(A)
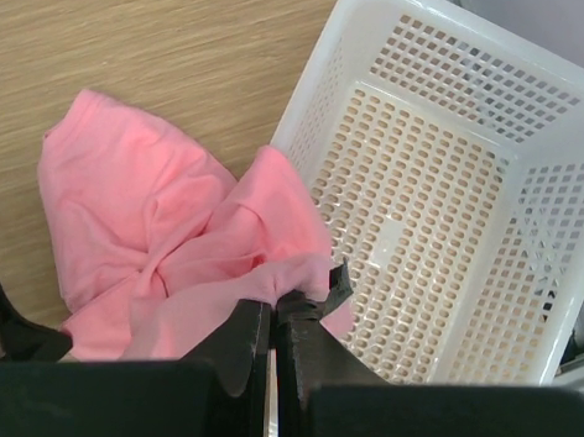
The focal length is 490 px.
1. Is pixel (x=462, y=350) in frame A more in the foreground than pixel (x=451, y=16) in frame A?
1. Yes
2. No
2
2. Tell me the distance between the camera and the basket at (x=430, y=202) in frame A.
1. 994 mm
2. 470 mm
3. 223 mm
2
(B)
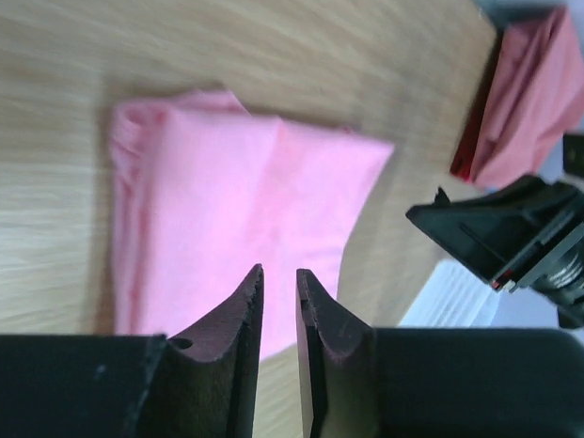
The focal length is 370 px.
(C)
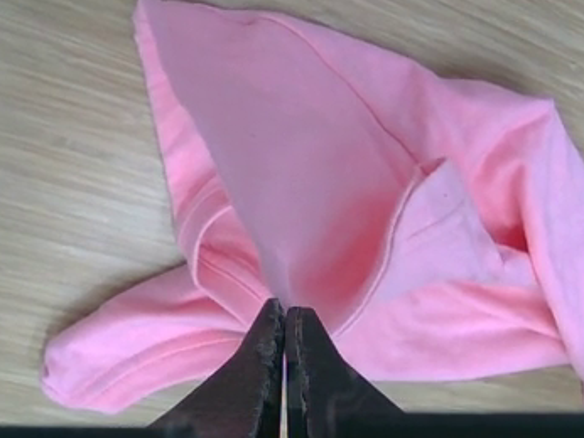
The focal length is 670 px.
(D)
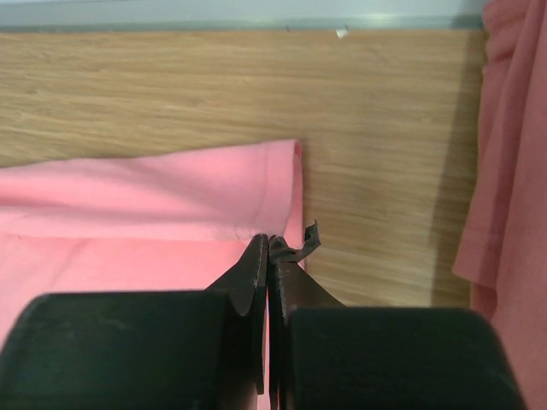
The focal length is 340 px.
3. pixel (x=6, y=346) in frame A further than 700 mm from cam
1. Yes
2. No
2
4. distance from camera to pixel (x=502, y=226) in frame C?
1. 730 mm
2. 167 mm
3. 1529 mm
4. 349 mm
4
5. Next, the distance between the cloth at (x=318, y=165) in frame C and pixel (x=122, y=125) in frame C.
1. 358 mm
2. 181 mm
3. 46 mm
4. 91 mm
4
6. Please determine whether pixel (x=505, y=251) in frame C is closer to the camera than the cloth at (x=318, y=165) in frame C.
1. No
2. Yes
1
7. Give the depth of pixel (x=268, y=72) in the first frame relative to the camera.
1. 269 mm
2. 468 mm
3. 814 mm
2
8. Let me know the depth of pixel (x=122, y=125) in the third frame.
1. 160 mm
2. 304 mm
2
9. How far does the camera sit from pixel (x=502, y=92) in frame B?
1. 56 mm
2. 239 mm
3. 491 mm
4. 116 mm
3
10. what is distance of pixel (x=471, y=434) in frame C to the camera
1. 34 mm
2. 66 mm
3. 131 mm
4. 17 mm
1
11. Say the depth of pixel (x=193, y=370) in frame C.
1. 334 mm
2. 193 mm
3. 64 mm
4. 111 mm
1
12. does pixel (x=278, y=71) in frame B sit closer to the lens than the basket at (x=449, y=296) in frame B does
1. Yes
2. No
1
